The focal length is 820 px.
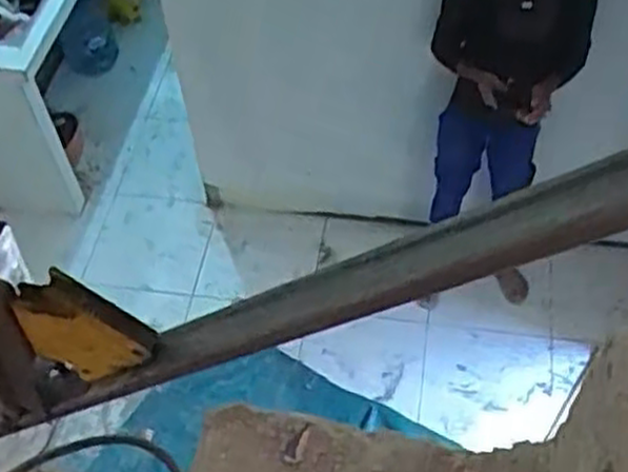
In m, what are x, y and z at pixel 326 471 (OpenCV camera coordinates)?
(0.008, 0.147, 0.512)

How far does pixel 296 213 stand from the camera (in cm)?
284.2

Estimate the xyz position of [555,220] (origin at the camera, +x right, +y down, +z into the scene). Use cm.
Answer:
(9.8, -0.6, 32.7)

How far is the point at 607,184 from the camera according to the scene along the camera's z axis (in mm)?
319

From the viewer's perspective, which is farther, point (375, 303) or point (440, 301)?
point (440, 301)

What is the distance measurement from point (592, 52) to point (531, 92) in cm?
19.3

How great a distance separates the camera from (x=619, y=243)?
2.653 m

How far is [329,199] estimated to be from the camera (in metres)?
2.782

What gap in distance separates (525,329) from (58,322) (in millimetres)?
2345

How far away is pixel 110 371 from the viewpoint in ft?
1.677

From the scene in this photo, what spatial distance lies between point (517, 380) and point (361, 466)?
7.669 ft

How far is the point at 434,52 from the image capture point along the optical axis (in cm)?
203.3

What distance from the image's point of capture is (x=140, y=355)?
48.8cm

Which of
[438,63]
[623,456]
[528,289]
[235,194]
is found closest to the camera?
[623,456]

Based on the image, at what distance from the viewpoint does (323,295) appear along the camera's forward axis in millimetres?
403

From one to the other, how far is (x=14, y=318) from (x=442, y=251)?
0.274 meters

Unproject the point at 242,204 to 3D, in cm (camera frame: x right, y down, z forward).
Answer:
(-25.4, -11.0, 292.2)

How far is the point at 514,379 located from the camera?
8.931 feet

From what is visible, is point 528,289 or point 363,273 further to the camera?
point 528,289

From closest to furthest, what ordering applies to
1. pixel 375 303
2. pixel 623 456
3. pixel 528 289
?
pixel 623 456
pixel 375 303
pixel 528 289

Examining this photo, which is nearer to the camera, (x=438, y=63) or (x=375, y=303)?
(x=375, y=303)

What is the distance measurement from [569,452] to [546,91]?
172.5cm

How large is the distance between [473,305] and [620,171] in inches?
94.87
